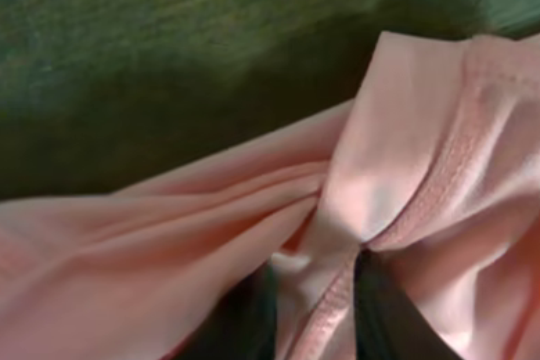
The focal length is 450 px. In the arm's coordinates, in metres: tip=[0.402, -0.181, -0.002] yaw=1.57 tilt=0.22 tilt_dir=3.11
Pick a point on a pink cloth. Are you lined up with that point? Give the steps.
Pink cloth: at (536, 164)
Going straight down, the gripper lands at: (314, 275)
Error right in the image ≈ 0.040 m
Error up in the image ≈ 0.028 m
Image right, in the arm's axes = (cos(yaw), sin(yaw)) = (cos(1.57), sin(1.57)) = (0.001, 1.000)
Image up, in the arm's axes = (-sin(yaw), cos(yaw)) = (-1.000, 0.001)
Move = error right × image right + error up × image up = 0.040 × (0.001, 1.000) + 0.028 × (-1.000, 0.001) = (-0.028, 0.040) m
New position = tip + move = (0.402, -0.181) + (-0.028, 0.040) = (0.374, -0.141) m
Distance to move = √((-0.028)² + 0.040²) = 0.049 m
Lined up (within 0.02 m)? 0.049 ≥ 0.02, so no
